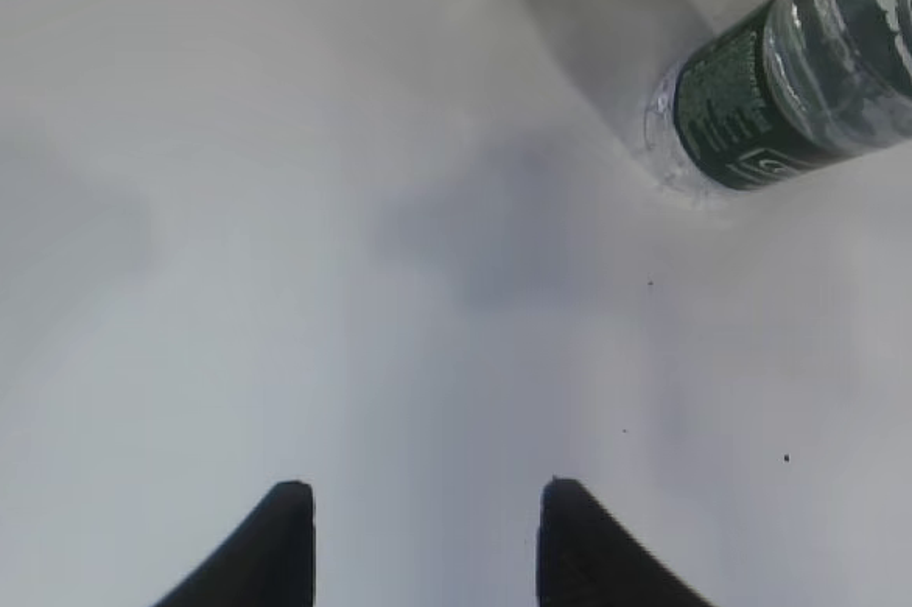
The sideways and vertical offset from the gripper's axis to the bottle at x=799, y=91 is 111 millimetres right and 58 millimetres up.
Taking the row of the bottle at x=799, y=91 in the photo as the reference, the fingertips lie below it.
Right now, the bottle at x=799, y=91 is 187 millimetres from the gripper tips.
